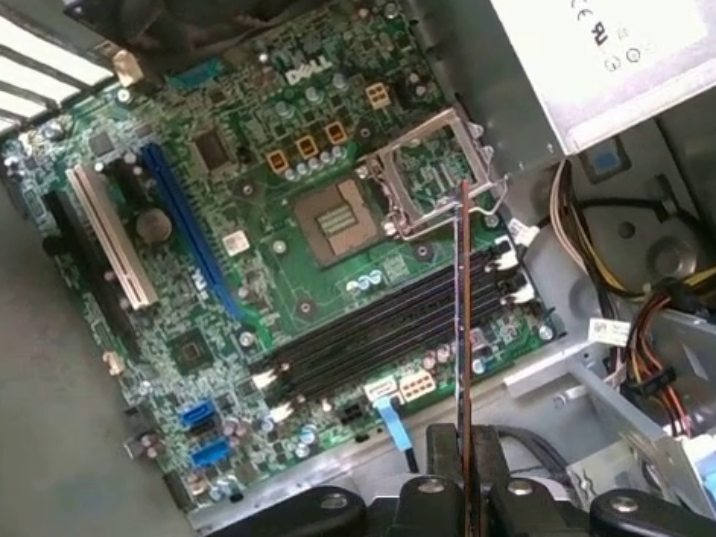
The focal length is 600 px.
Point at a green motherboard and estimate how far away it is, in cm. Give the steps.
Pixel: (253, 251)
Endpoints: (91, 327), (488, 156)
Span in pixels = sqrt((488 - 91)^2 + (327 - 156)^2) = 432 px
Physical span ≈ 24.9 cm
Distance = focal length * physical span / span in pixels = 600 * 24.9 / 432 = 34.6 cm
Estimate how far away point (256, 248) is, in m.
0.35
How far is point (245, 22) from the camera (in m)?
0.28
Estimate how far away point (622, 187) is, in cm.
35.5
